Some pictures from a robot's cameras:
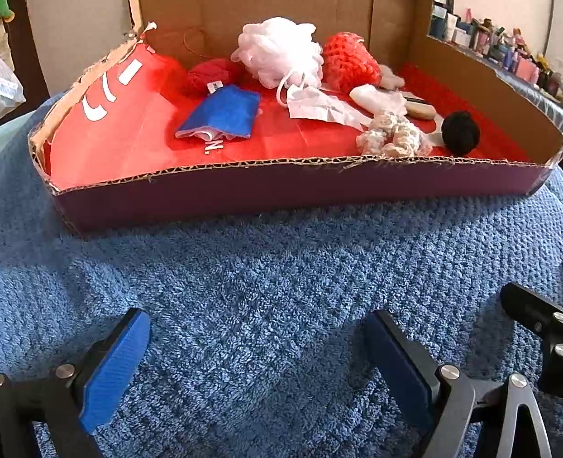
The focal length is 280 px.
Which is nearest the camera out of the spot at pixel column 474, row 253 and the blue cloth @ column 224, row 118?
The spot at pixel column 474, row 253.

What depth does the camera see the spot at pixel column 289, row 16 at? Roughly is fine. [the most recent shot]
26 centimeters.

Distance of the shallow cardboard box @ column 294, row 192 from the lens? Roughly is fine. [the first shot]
12 centimeters.

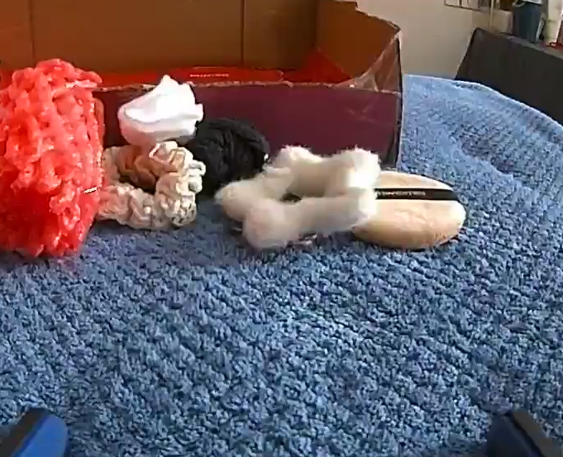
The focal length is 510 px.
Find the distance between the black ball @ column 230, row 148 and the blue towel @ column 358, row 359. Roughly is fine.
11 centimeters.

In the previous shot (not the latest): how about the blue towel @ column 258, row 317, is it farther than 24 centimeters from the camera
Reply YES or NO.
NO.

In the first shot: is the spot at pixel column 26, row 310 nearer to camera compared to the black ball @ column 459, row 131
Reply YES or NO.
YES.

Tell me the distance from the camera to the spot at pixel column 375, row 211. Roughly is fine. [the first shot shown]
15 centimeters.

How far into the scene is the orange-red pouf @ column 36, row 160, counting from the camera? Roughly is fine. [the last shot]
14 centimeters.

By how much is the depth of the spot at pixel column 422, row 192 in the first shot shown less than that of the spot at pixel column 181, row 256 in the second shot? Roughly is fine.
3 centimeters.

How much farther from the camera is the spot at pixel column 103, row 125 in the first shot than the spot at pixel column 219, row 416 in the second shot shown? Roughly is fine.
4 centimeters.

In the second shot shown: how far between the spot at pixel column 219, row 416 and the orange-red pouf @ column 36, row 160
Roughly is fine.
10 centimeters.

